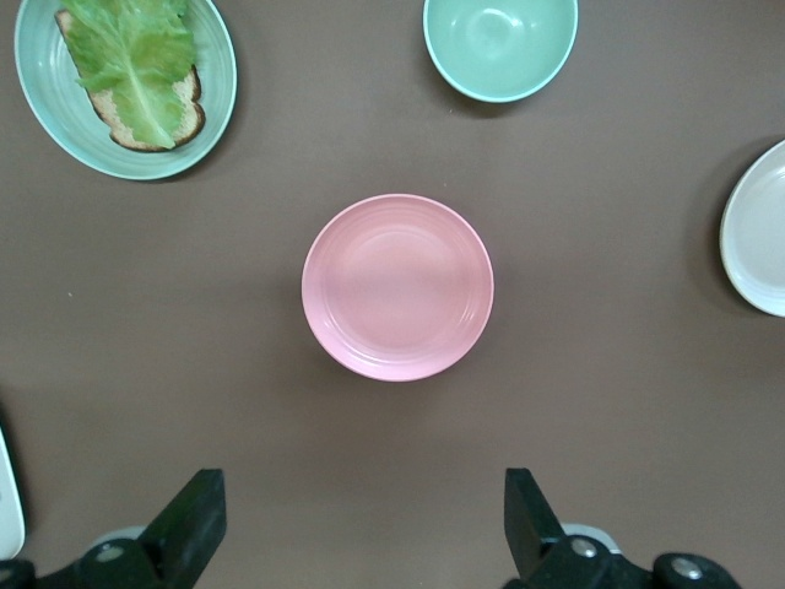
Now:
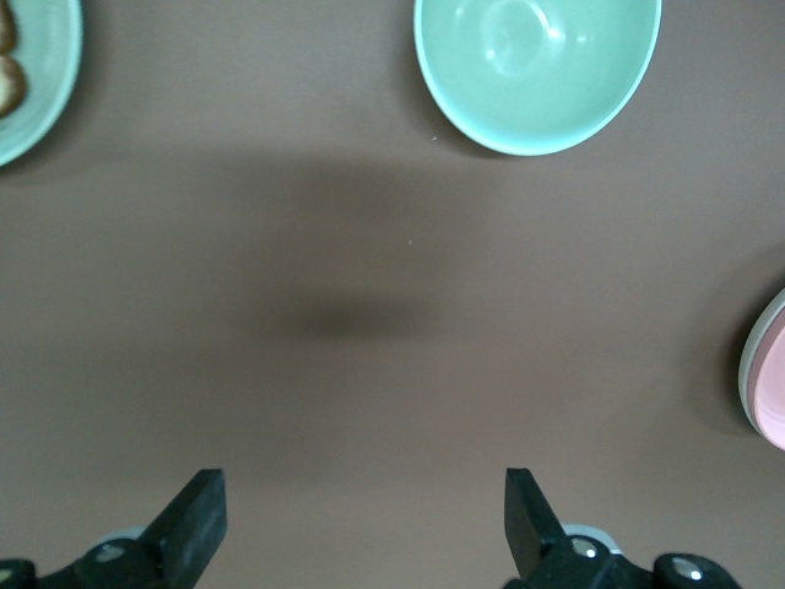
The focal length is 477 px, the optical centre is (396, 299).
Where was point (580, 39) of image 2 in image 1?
[533, 25]
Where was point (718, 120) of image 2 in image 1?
[650, 64]
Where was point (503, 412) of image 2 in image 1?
[537, 310]
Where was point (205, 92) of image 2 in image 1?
[303, 106]
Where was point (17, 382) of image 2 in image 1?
[196, 319]
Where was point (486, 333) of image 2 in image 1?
[511, 246]
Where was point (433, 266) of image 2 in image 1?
[464, 200]
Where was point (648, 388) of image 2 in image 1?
[652, 278]
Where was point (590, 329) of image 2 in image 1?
[592, 233]
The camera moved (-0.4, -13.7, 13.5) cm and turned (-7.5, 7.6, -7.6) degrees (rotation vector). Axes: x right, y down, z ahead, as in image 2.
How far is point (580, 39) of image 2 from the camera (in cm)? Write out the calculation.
In image 1: (533, 25)
Lens distortion: small
Corrected for the turn = (533, 25) rotated by (7.5, -7.6, 7.6) degrees = (516, -35)
Parallax in y = -35 - 39 = -74 px
Pixels from centre = -35 - 299 = -334 px
Depth = (focal length × move down - pixels from centre × move ahead) / parallax = (477 × (-13.7) - (-334) × 13.5) / (-74) = (-6534.9 - (-4509)) / (-74) = -2025.9 / (-74) = 27.4 cm
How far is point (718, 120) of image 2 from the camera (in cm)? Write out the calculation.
In image 1: (650, 64)
Lens distortion: small
Corrected for the turn = (650, 64) rotated by (7.5, -7.6, 7.6) degrees = (620, 33)
Parallax in x = 620 - 718 = -98 px
Pixels from centre = 620 - 396 = 224 px
Depth = (focal length × move right - pixels from centre × move ahead) / parallax = (477 × (-0.4) - 224 × 13.5) / (-98) = (-190.8 - 3024) / (-98) = -3214.8 / (-98) = 32.8 cm
